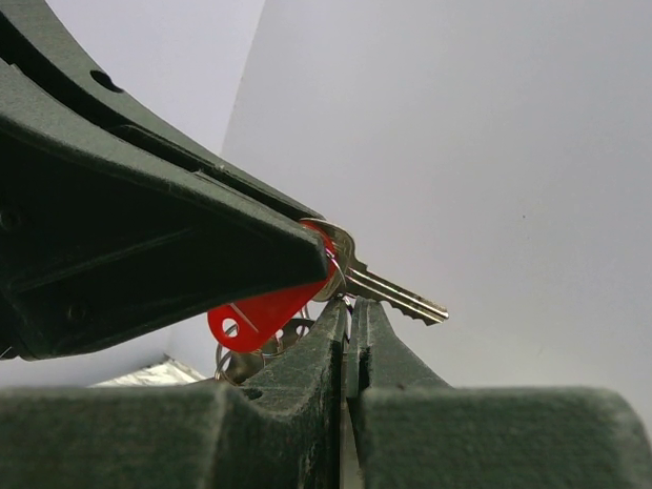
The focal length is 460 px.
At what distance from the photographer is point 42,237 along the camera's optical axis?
0.417 ft

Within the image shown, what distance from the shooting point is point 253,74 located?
84.0cm

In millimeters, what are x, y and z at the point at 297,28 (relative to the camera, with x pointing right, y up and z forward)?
(-48, 370, 793)

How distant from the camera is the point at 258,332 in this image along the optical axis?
14.1 centimetres

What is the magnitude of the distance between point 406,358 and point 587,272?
0.610 metres

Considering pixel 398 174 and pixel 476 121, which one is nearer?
pixel 476 121

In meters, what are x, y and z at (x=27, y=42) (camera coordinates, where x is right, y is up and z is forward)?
(-0.076, 0.052, 0.125)

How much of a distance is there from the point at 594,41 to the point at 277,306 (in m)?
0.645

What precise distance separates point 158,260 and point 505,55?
0.648 metres

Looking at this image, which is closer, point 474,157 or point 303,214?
point 303,214

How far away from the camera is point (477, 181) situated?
0.658 m

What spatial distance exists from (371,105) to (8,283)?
0.672 metres

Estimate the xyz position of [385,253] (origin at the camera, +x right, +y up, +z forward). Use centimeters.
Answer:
(9.8, -1.5, 73.4)

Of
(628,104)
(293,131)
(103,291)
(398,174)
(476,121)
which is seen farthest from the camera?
(293,131)

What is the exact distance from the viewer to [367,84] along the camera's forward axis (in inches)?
28.96

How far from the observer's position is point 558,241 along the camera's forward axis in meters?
0.609

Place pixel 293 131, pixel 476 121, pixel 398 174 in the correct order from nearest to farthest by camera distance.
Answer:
1. pixel 476 121
2. pixel 398 174
3. pixel 293 131

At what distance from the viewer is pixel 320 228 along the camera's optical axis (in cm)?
13.9

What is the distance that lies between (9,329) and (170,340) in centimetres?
88.5

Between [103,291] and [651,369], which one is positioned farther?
[651,369]

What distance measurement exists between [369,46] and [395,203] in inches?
10.08

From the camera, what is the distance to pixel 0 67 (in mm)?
113

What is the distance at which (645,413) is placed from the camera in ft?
1.866
